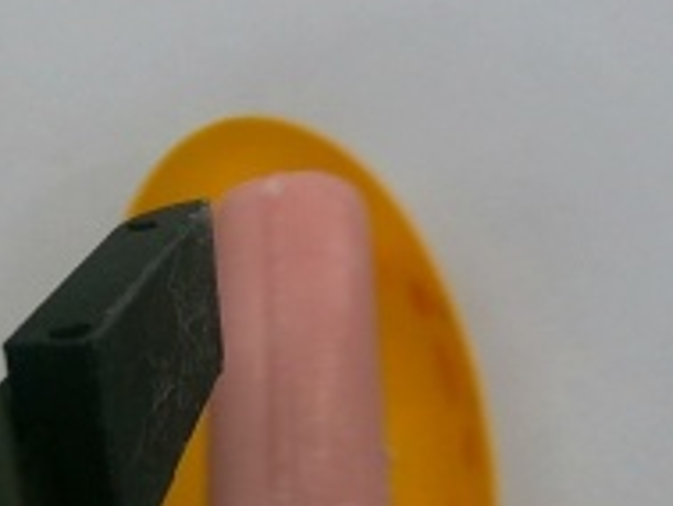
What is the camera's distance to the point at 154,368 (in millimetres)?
90

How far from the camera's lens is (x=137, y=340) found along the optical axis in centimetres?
8.5

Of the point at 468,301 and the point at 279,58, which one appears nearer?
the point at 468,301

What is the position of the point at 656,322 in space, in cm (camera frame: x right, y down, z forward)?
(9.1, 2.0, 21.2)

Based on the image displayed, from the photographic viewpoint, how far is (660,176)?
0.23m

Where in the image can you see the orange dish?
[443, 436]

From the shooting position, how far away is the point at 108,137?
0.24 metres

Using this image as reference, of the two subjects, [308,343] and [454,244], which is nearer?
[308,343]

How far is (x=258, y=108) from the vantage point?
243mm

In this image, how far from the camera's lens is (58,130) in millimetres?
237

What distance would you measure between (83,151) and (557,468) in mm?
161

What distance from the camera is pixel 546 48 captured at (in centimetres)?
25.5

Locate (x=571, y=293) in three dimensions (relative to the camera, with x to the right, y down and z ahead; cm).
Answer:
(6.8, 1.2, 21.6)

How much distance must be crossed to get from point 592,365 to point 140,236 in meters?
0.15

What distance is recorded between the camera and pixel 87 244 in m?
0.22

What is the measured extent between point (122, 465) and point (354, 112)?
0.18 meters

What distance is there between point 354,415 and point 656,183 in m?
0.14
